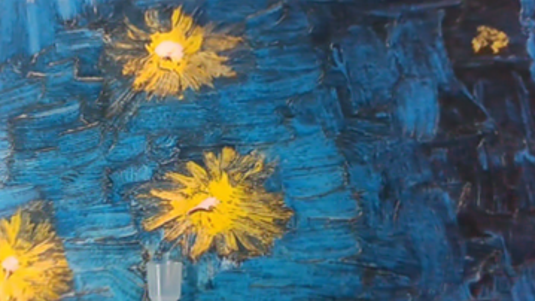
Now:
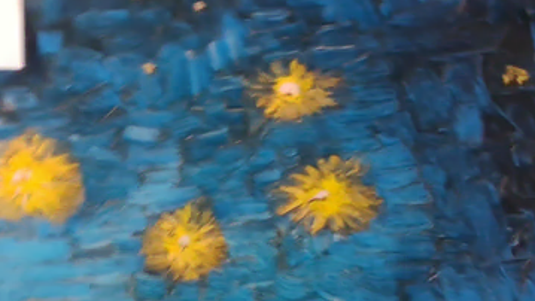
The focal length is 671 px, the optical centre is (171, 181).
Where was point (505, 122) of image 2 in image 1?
[472, 107]
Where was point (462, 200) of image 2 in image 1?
[404, 215]
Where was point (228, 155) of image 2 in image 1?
[79, 143]
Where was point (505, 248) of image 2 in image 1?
[462, 284]
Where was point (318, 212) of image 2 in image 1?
[201, 227]
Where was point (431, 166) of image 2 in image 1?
[363, 166]
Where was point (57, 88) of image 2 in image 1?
out of view
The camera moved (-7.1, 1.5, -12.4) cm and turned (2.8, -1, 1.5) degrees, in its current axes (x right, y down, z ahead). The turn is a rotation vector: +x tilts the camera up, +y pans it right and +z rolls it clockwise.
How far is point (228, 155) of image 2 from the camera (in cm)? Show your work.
In image 1: (79, 143)
Lens distortion: small
Without the rotation = (79, 143) rotated by (-2.8, 1, -1.5) degrees = (91, 178)
Parallax in x = 91 − 228 = -137 px
Pixels from centre = 91 − 171 = -80 px
Depth = (focal length × move right − pixels from centre × move ahead) ÷ parallax = (671 × (-7.1) − (-80) × (-12.4)) ÷ (-137) = (-4764.1 − 992) ÷ (-137) = -5756.1 ÷ (-137) = 42.0 cm
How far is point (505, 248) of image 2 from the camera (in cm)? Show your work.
In image 1: (462, 284)
Lens distortion: small
Without the rotation = (462, 284) rotated by (-2.8, 1, -1.5) degrees = (482, 311)
Parallax in y = 311 − 248 = 63 px
Pixels from centre = 311 − 181 = 130 px
Depth = (focal length × move down − pixels from centre × move ahead) ÷ parallax = (671 × 1.5 − 130 × (-12.4)) ÷ 63 = (1006.5 − (-1612)) ÷ 63 = 2618.5 ÷ 63 = 41.6 cm
